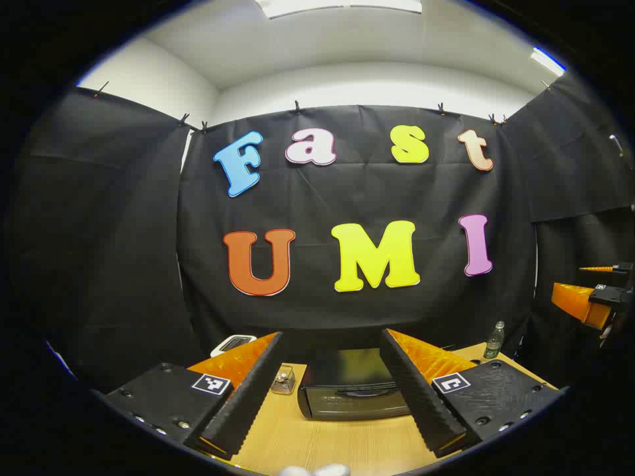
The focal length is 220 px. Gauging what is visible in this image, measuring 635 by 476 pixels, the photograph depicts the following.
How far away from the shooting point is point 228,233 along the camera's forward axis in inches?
30.94

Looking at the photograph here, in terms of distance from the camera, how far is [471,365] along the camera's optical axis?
0.065 metres

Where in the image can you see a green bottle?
(494, 340)

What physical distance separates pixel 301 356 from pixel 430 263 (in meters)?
0.629

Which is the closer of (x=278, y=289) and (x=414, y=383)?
(x=414, y=383)

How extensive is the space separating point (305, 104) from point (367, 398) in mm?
1298

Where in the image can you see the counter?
[337, 443]

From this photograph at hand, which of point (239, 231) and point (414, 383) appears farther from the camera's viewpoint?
point (239, 231)

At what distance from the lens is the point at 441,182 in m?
0.727

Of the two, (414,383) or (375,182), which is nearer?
(414,383)

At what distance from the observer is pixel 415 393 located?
63mm

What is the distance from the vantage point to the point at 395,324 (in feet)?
2.150

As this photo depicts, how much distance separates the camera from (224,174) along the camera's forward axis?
0.822 meters

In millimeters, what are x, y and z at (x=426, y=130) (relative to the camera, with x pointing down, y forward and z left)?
(-579, 771, -494)

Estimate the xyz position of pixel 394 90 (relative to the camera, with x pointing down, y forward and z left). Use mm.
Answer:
(-914, 818, -391)

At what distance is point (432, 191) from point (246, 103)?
1.150 metres

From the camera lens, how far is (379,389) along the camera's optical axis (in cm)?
29.6

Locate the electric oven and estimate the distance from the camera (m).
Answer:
[350,387], 0.320 m

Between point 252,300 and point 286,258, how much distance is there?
0.748 ft

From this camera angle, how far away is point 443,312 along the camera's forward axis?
64.1cm

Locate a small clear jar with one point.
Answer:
[283, 380]
